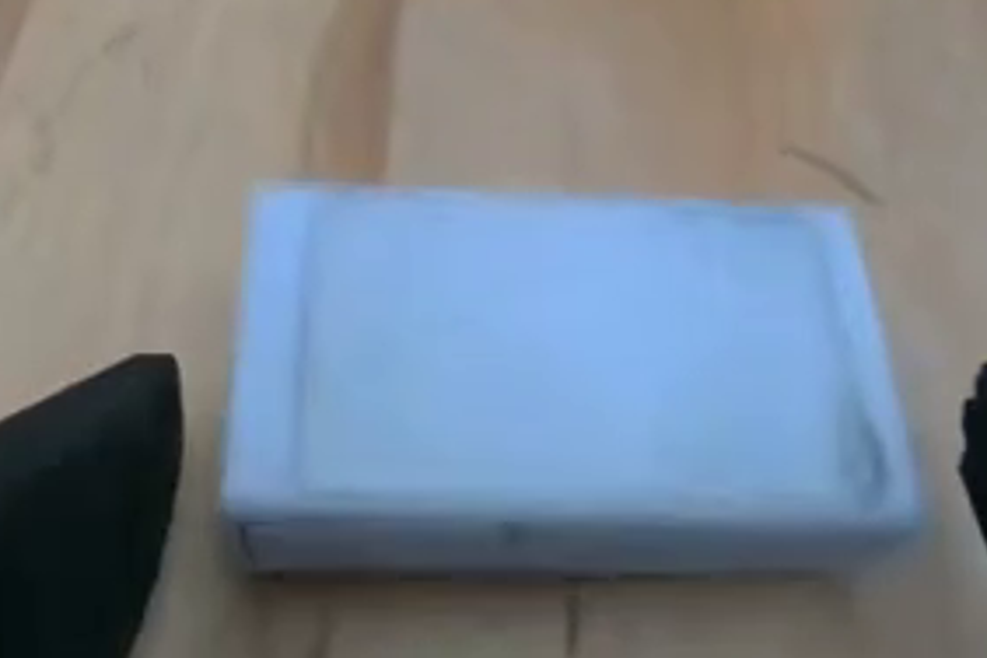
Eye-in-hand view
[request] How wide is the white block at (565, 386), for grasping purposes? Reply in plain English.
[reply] About 3.6 cm, judging by the image.
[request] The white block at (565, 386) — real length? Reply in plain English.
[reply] It's 6.0 cm long.
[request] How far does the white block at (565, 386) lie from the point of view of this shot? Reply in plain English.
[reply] Its depth is about 10.3 cm.
